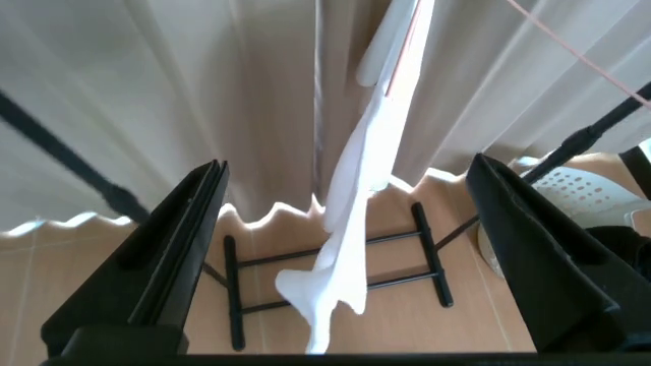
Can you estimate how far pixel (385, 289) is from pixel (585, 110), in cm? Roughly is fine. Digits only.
89
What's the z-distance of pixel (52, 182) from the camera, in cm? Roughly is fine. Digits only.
95
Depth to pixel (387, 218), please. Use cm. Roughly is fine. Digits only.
136
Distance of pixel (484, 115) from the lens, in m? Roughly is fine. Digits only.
1.02
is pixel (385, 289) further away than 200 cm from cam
No
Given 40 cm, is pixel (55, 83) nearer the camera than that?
No
